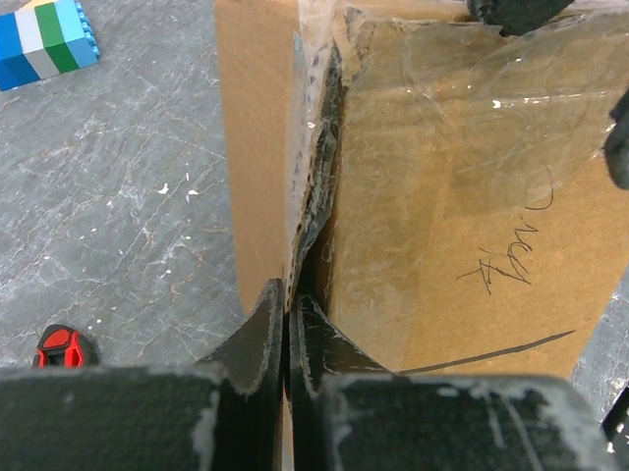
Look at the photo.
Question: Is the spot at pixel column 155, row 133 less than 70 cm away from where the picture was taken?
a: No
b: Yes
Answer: b

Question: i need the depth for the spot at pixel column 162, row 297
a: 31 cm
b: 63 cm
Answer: a

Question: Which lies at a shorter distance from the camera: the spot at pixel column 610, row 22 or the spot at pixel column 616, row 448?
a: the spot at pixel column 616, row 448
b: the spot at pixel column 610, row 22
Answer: b

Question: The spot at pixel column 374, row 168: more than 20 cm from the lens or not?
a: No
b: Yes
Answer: a

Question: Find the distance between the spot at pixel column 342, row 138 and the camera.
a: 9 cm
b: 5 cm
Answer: a

